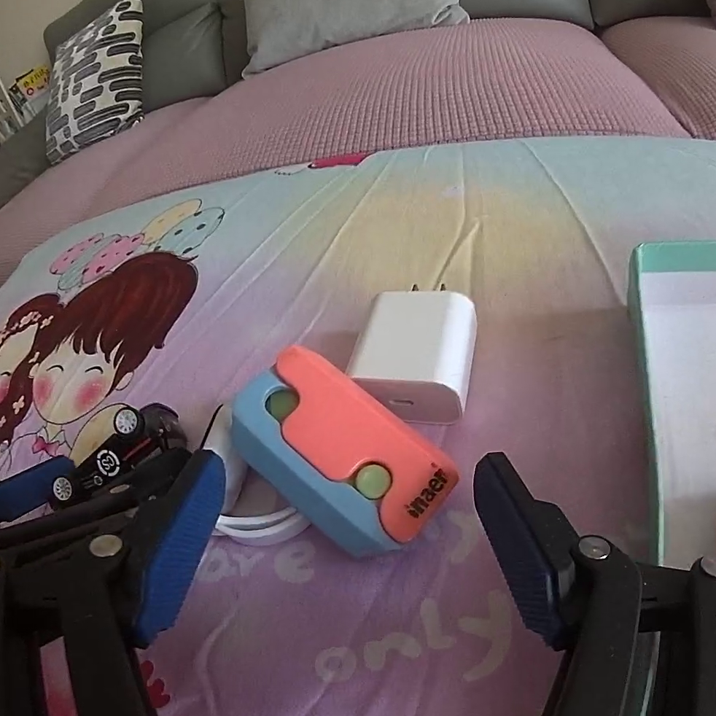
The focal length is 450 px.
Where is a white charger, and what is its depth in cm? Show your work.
Location: (421, 355)
Edge pixels: (355, 345), (472, 363)
Size in pixels = √((472 - 355)² + (363 - 345)²) = 118 px
Actual size ≈ 4.2 cm
Distance = focal length · actual size / size in pixels = 450 · 4.2 / 118 = 16.0 cm
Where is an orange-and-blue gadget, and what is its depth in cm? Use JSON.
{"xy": [344, 450], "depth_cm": 12.9}
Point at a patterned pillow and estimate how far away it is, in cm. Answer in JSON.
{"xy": [95, 71], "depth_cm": 80.3}
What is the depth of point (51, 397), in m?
0.246
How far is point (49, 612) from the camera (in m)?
0.055
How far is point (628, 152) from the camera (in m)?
0.222
